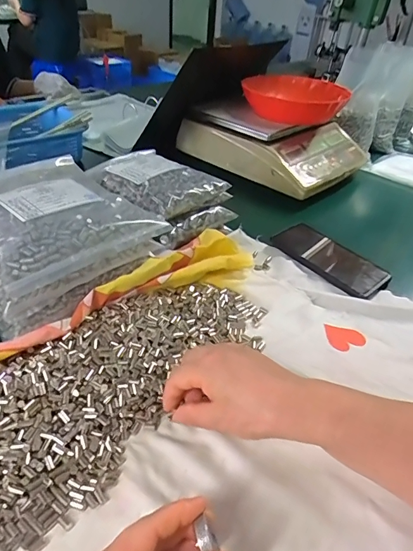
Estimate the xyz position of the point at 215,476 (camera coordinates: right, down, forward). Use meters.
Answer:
(0.007, 0.161, 0.311)

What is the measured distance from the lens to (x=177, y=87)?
0.68 metres

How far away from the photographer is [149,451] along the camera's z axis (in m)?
0.33

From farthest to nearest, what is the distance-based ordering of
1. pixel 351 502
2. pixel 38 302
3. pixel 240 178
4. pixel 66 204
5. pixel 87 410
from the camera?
pixel 240 178 > pixel 66 204 > pixel 38 302 > pixel 87 410 > pixel 351 502

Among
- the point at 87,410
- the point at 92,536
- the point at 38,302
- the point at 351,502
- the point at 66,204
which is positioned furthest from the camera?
the point at 66,204

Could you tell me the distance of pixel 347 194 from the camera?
33.43 inches

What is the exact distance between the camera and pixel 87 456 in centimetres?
31.1

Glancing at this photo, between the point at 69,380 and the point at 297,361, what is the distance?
22.9cm

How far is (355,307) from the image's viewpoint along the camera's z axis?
0.48 metres

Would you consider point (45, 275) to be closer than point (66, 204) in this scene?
Yes

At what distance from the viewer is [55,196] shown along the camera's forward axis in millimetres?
435

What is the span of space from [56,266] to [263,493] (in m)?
0.27

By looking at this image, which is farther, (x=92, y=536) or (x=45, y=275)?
(x=45, y=275)

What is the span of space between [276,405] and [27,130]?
0.95 metres

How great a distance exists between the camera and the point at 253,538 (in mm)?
276

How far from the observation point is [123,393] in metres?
0.35

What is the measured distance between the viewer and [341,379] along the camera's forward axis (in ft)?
1.30

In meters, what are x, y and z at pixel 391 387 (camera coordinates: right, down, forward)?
(0.185, 0.113, 0.388)

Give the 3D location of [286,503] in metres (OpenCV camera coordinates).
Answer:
(0.061, 0.174, 0.297)

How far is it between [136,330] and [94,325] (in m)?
0.05

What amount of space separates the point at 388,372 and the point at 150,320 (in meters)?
0.26

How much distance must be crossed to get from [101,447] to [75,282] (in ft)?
0.56

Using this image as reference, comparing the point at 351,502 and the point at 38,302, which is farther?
the point at 38,302
